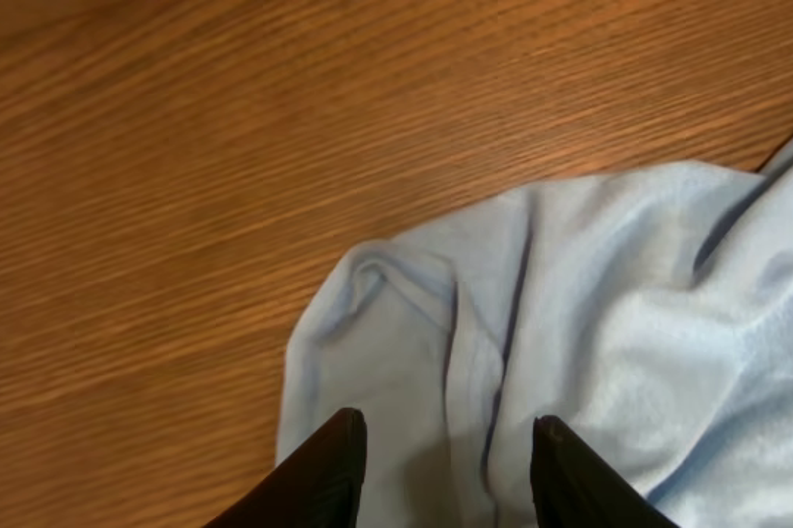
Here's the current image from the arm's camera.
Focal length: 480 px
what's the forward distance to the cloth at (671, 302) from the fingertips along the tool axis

8.8 cm

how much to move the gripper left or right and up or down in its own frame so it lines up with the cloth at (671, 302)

right: 8.5 cm / down: 2.2 cm

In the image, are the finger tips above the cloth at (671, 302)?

no

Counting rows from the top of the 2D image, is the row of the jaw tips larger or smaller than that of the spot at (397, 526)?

smaller

